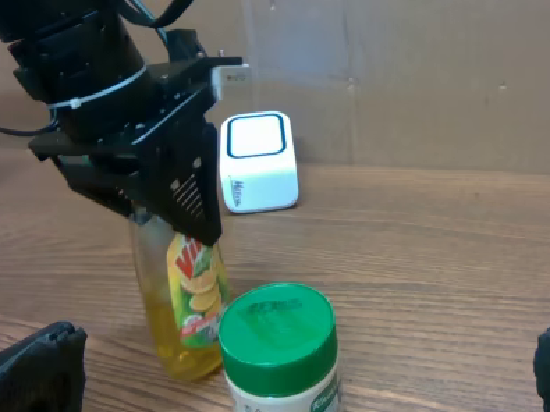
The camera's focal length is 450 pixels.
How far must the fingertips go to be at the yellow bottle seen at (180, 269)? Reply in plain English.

Something like 21.2 cm.

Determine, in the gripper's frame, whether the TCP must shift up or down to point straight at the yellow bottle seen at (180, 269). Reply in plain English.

Go down.

